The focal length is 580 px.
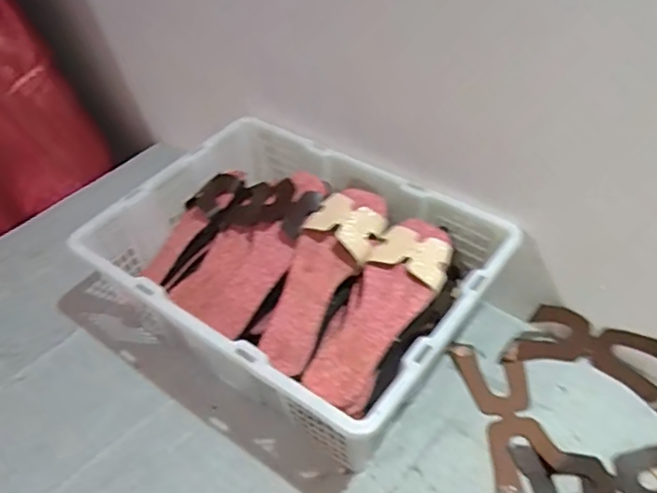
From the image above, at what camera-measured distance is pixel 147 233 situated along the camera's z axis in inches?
32.91

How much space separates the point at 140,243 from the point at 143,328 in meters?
0.126

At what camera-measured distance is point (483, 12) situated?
1.930 feet

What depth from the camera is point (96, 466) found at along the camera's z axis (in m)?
0.690

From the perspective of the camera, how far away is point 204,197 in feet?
2.821

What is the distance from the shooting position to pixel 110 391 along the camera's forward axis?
0.778 metres

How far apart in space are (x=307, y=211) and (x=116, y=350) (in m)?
0.344

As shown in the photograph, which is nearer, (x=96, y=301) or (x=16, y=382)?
(x=16, y=382)

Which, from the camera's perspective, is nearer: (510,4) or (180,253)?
(510,4)

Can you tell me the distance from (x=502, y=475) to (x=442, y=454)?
0.071 meters

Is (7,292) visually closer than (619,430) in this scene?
No

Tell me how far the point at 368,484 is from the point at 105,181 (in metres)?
0.711

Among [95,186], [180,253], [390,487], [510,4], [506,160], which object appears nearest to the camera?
[510,4]

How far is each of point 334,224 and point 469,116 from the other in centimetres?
20.4

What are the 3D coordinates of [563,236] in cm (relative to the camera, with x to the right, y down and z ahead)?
(32.2, -1.4, 80.1)

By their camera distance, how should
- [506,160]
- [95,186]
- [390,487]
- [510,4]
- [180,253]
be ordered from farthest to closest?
1. [95,186]
2. [180,253]
3. [506,160]
4. [390,487]
5. [510,4]

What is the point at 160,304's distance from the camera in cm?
65.9

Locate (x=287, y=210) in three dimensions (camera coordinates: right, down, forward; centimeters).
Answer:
(-5.2, -4.6, 74.5)

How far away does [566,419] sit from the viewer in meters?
0.710

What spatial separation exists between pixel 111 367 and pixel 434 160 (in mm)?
521

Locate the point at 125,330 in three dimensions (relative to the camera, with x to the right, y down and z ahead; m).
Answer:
(-0.299, 0.125, 0.855)

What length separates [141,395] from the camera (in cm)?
76.9

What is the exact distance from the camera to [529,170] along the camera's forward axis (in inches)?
29.76
